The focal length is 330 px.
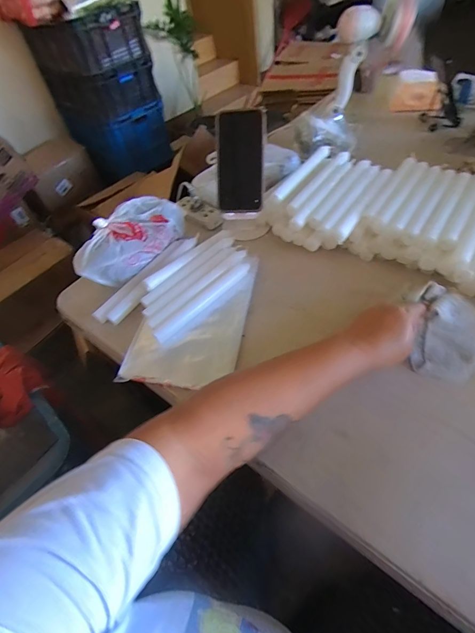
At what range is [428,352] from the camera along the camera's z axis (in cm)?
40.5

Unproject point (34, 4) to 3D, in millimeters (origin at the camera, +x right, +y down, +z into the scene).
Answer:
(-1110, -1710, 1791)

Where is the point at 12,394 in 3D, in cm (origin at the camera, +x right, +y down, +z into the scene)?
(-46.0, 16.0, 66.8)

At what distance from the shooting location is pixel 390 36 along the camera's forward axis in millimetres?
633

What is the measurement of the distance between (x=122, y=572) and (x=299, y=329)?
34.7 centimetres

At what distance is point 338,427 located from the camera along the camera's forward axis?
0.379m

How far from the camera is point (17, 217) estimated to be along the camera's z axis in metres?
1.506

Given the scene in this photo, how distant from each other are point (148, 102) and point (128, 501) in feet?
7.088

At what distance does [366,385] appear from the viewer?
0.405 metres

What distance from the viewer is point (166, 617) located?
22.6 centimetres

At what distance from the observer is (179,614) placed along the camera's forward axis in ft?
0.761

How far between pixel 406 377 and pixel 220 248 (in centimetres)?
34.8

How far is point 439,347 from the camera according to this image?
40.3 centimetres

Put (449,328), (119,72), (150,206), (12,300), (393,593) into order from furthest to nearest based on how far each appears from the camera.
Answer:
(119,72) > (12,300) > (150,206) > (393,593) > (449,328)

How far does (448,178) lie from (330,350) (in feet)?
1.334

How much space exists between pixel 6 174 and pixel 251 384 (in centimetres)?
155.2

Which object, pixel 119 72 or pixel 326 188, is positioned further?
pixel 119 72

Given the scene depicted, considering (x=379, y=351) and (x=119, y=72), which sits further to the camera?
(x=119, y=72)

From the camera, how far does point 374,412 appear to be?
39.1 cm

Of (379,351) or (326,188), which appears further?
(326,188)

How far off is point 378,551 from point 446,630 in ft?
0.711

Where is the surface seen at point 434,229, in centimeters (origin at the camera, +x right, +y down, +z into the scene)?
(27.4, -12.1, 45.6)

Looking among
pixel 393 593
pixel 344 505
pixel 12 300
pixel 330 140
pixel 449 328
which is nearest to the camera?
pixel 344 505
